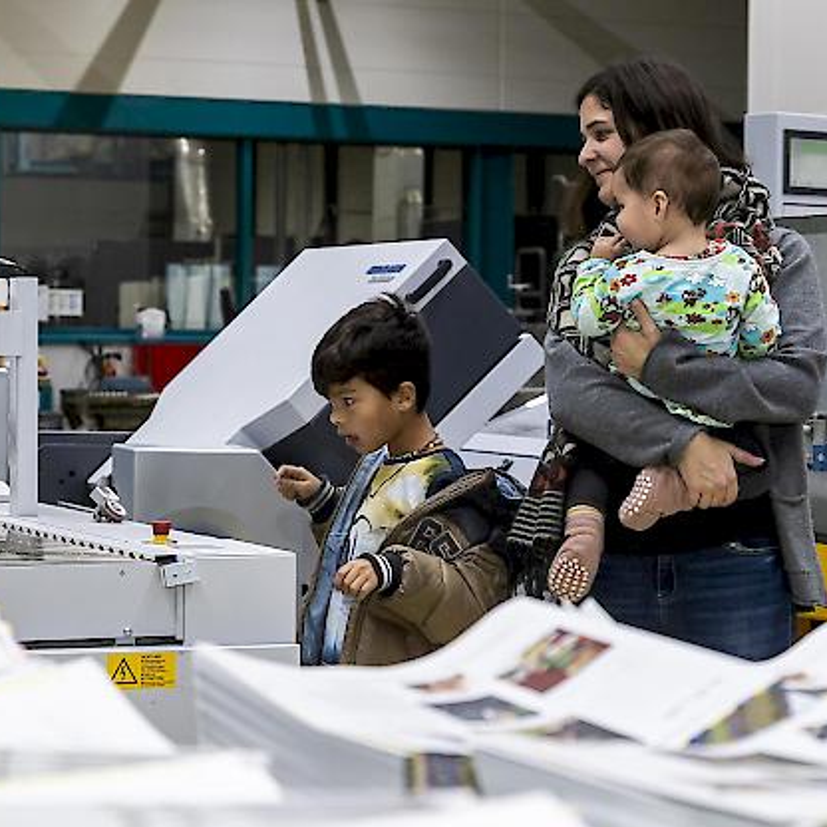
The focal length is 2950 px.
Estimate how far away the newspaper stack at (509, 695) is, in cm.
152.3
